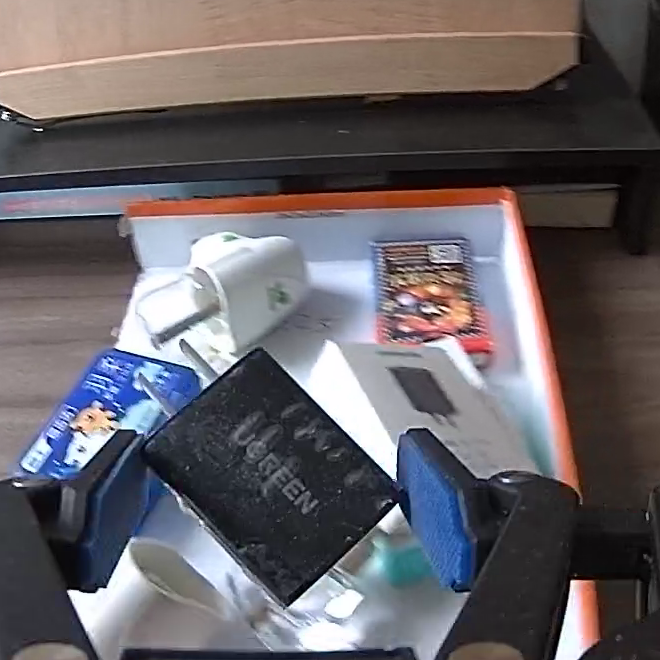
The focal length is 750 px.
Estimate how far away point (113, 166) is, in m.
0.432
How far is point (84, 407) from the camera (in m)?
0.342
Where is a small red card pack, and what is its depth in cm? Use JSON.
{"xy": [429, 293], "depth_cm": 38.8}
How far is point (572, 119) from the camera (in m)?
0.404
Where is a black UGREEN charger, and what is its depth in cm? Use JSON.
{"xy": [274, 473], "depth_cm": 13.1}
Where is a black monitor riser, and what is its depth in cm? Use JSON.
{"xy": [284, 158], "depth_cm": 41.0}
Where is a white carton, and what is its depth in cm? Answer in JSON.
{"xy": [439, 393], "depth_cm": 28.0}
